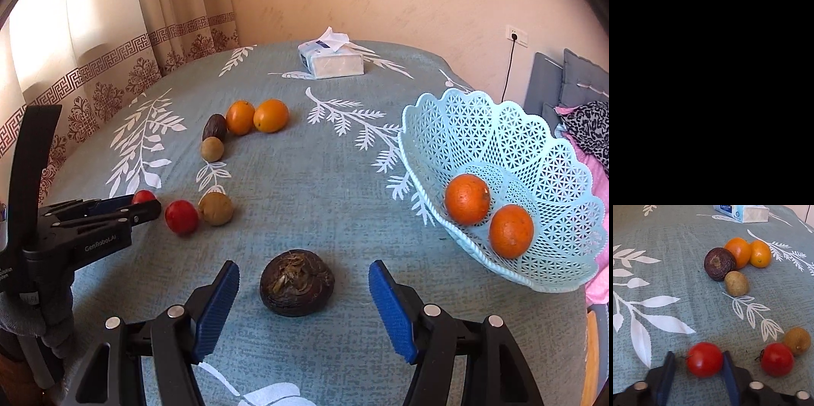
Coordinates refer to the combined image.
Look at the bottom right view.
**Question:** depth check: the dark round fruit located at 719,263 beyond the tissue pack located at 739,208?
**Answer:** no

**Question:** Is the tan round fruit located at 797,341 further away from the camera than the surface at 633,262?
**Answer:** no

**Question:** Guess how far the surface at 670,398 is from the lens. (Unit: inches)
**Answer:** roughly 4 inches

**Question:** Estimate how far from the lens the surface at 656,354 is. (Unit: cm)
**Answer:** roughly 12 centimetres

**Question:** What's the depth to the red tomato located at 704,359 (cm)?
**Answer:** roughly 11 centimetres

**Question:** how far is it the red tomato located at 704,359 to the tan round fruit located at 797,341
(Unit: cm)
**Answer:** roughly 8 centimetres

